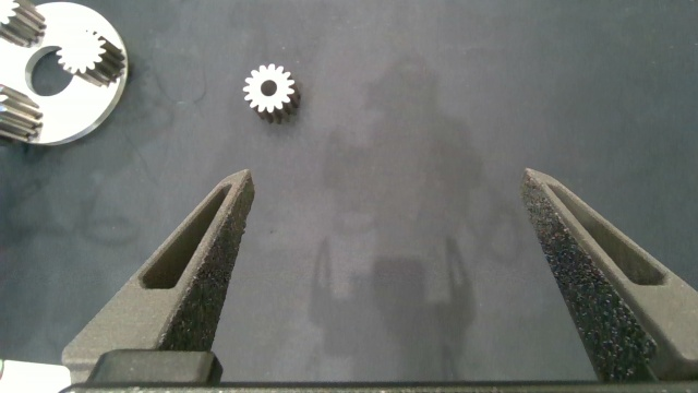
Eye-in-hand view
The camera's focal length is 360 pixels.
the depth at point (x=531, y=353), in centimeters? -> 27.0 cm
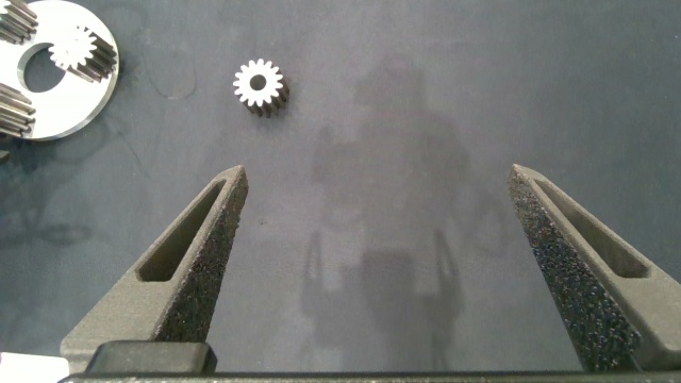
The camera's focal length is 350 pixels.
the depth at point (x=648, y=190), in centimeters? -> 28.0 cm
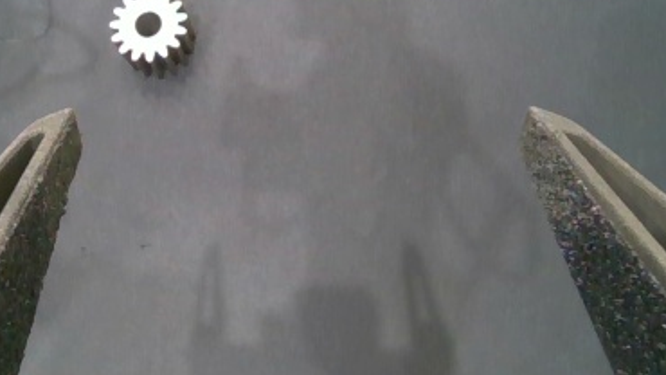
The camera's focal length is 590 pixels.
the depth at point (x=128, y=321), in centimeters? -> 30.0 cm
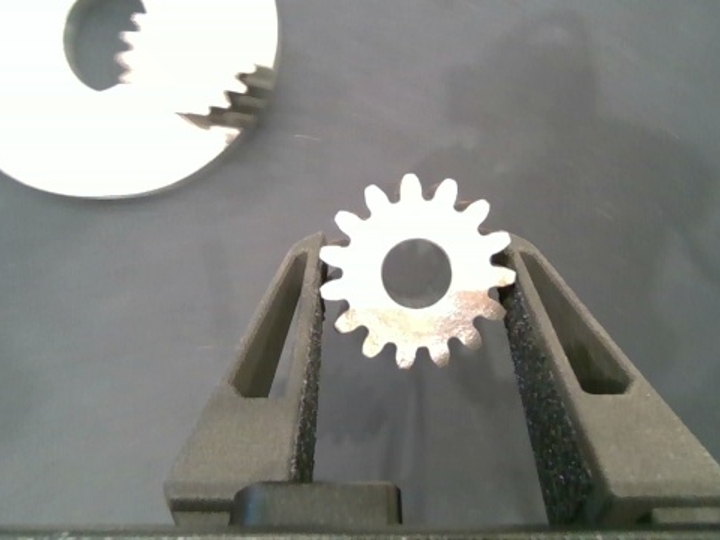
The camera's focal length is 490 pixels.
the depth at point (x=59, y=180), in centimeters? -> 20.1 cm
